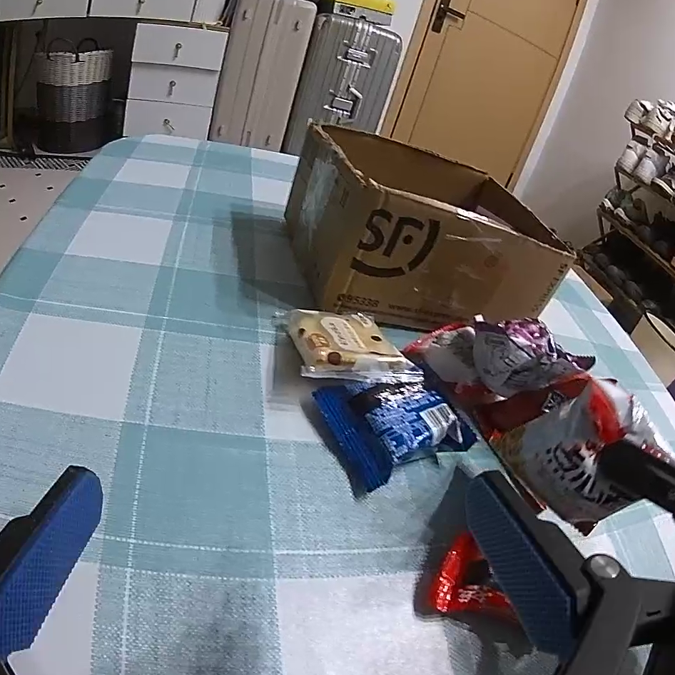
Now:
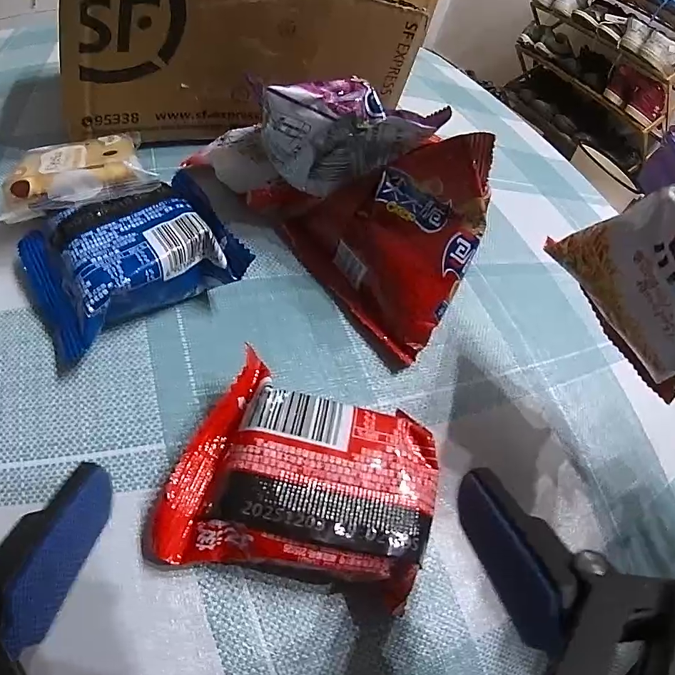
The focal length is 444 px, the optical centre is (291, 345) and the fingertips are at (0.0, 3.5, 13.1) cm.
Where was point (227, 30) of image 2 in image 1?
[455, 256]
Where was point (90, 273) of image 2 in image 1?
[394, 436]
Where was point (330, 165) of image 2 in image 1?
[516, 380]
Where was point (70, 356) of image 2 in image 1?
[369, 486]
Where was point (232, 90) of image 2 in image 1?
[443, 299]
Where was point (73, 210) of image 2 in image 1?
[370, 385]
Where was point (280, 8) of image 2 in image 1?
[492, 248]
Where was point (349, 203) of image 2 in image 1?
[523, 409]
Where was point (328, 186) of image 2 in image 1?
[510, 392]
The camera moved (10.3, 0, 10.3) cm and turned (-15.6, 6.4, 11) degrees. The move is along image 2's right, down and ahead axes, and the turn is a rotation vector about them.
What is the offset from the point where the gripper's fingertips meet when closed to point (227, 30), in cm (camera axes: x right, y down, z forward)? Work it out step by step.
Same point in image 1: (455, 256)
Lens distortion: too large to triangulate
Depth ≈ 19.6 cm
Right of the camera ≈ -3.5 cm
Down from the camera ≈ -17.3 cm
Offset = (right, down, depth) − fingertips = (-3.5, -17.3, 19.6) − (0.0, 3.5, 13.1) = (-3.5, -20.8, 6.5) cm
Between the fingers? no
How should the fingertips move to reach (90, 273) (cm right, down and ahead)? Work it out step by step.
Same point in image 1: (394, 436)
Lens distortion: too large to triangulate
Depth ≈ 14.4 cm
Right of the camera ≈ -7.1 cm
Down from the camera ≈ -2.5 cm
Offset = (right, down, depth) − fingertips = (-7.1, -2.5, 14.4) − (0.0, 3.5, 13.1) = (-7.1, -6.0, 1.3) cm
Between the fingers? no
